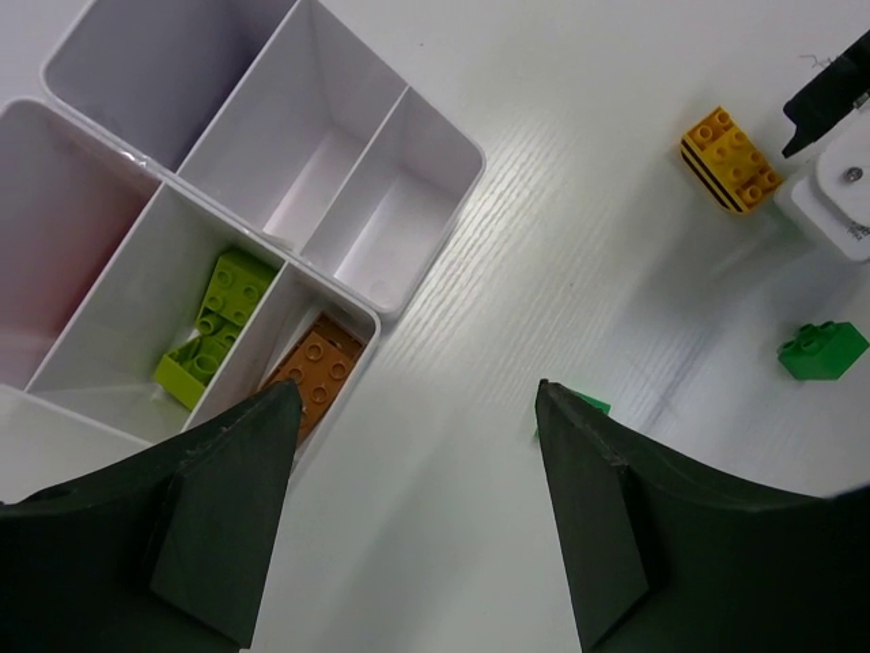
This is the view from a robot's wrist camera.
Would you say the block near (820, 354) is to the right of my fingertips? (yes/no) Yes
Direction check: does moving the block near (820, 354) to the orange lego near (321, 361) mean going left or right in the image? Left
